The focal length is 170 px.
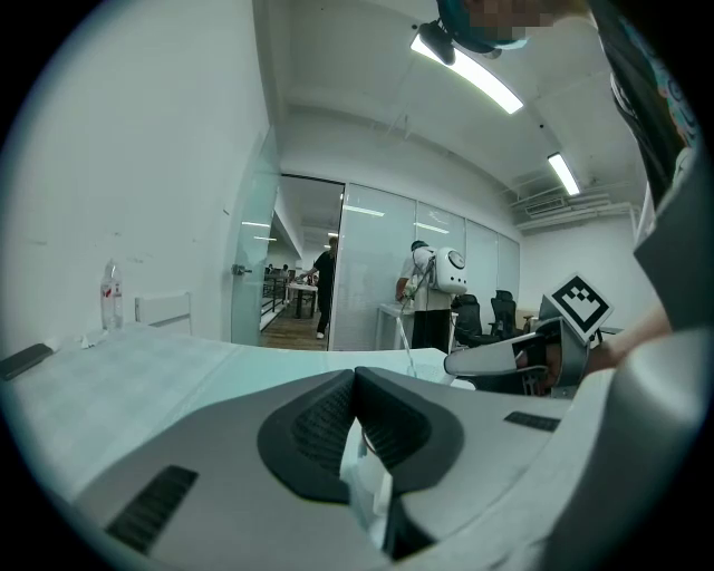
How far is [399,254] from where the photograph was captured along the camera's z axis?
89.79 inches

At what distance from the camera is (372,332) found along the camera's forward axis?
86.59 inches

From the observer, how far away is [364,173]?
6.901 ft

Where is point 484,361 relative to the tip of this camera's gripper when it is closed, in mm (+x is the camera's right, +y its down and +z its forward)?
(114, 22, 21)

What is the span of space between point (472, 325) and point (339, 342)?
196.6 centimetres

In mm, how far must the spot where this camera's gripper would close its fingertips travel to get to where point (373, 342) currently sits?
2234

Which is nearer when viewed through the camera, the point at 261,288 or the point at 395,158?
the point at 261,288

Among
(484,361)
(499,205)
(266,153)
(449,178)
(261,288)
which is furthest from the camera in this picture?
(499,205)

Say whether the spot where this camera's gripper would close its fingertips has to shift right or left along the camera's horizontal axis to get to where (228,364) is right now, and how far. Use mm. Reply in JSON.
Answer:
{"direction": "left", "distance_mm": 320}

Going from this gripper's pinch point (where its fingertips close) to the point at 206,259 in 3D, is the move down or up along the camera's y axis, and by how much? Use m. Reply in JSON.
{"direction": "up", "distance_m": 0.205}

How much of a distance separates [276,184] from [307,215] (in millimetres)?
780

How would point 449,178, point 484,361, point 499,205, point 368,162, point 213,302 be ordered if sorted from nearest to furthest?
point 484,361 → point 213,302 → point 368,162 → point 449,178 → point 499,205

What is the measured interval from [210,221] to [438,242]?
8.980 ft

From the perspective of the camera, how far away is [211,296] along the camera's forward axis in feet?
2.94

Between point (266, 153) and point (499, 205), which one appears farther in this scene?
point (499, 205)

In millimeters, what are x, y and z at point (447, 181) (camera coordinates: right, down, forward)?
(1584, -1812, 2475)

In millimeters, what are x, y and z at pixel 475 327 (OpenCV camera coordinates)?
(1796, 655, 2213)

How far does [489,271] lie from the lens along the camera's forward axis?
2.80m

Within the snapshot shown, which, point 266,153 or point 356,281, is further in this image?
point 356,281

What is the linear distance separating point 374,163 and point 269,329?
127.18 inches

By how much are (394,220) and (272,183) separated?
162.1cm

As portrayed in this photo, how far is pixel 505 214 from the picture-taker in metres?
2.98

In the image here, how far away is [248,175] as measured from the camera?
3.517ft

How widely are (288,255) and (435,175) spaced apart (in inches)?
117.73

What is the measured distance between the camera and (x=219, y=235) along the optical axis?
2.999 ft

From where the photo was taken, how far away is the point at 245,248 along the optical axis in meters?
1.21

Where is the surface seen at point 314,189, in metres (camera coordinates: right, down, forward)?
(-0.608, -1.337, 2.135)
